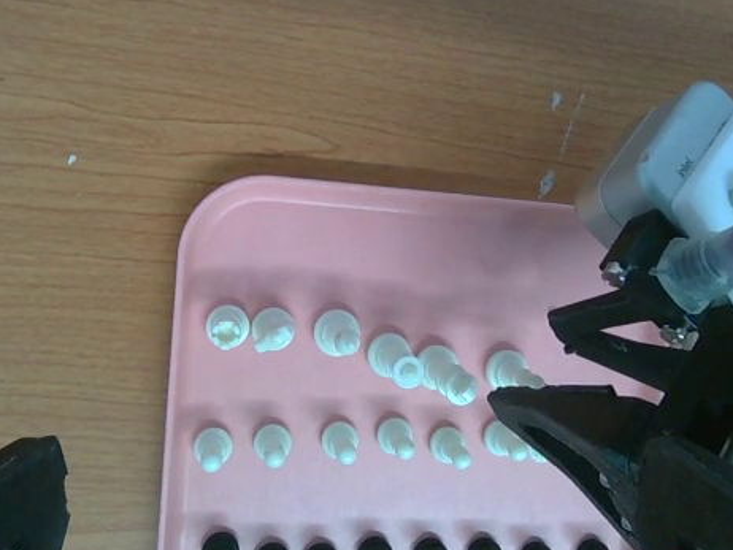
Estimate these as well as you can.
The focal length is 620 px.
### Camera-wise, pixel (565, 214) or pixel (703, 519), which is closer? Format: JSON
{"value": "pixel (703, 519)"}

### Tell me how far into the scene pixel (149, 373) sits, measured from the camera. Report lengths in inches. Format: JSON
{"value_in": 10.1}

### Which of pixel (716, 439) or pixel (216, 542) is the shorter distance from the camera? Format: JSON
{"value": "pixel (716, 439)"}

